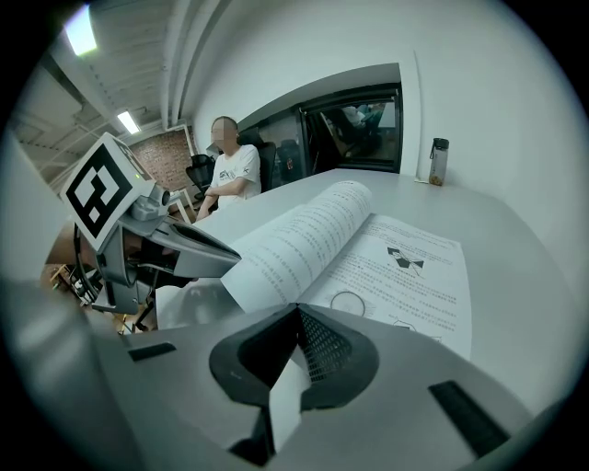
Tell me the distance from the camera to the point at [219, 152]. 243.0 cm
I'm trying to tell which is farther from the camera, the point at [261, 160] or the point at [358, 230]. The point at [261, 160]
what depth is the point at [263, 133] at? 152.9 cm
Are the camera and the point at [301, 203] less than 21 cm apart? No
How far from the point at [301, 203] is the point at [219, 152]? 312.0 cm
